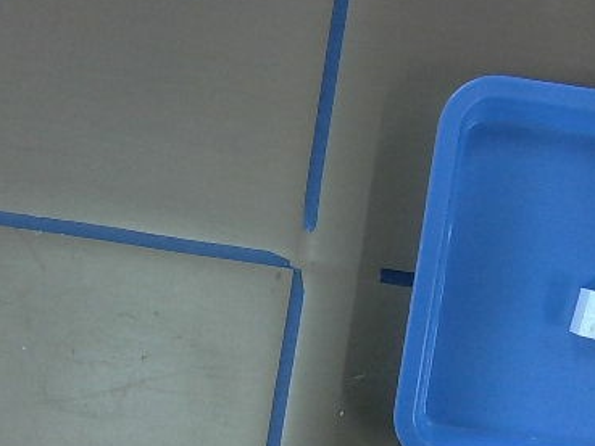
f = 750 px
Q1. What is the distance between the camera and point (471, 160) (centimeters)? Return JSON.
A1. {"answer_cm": 52.0}

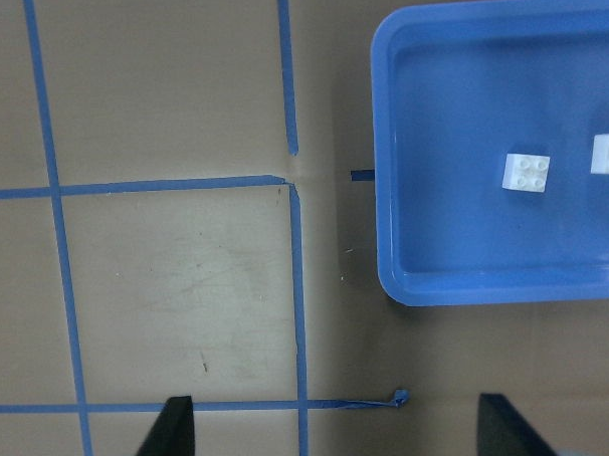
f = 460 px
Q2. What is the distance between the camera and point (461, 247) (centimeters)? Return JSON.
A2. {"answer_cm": 46.8}

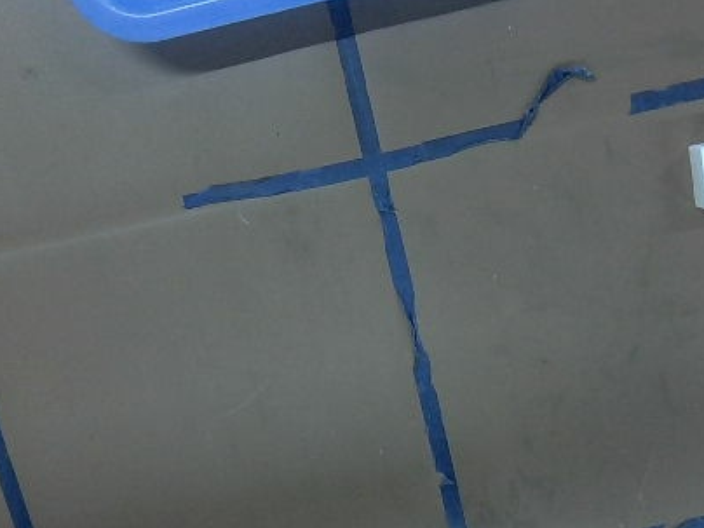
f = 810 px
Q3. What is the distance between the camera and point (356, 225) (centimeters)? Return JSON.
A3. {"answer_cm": 42.3}

